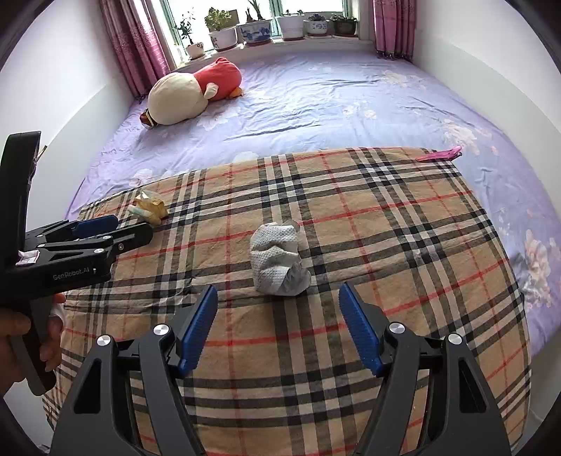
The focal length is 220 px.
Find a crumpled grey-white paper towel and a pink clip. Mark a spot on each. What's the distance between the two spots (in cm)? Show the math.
Crumpled grey-white paper towel: pixel (278, 261), depth ≈ 13.3 cm
Pink clip: pixel (441, 154), depth ≈ 20.5 cm
Gap across the image ≈ 23.8 cm
Depth gap = 20.5 − 13.3 = 7.2 cm
Straight-line distance = √(gap across the image² + depth gap²) = √(23.8² + 7.2²) = 24.9 cm
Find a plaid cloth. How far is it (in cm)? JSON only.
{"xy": [350, 228], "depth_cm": 16.6}
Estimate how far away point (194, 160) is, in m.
0.653
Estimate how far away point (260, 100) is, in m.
0.842
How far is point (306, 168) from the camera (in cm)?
21.5
